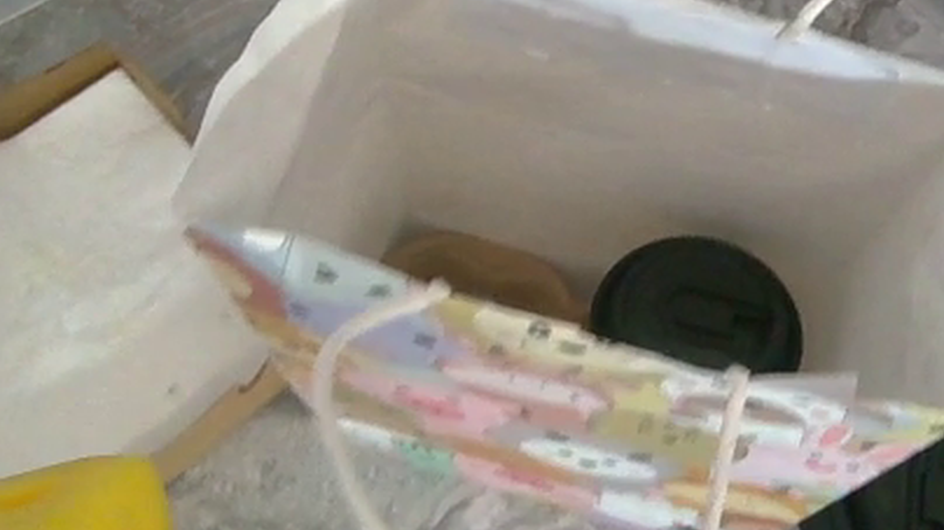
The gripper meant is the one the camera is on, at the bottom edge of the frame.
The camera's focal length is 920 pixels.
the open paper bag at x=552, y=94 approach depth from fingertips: 26 centimeters
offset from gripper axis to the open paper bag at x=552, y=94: 3 centimeters left, 5 centimeters down
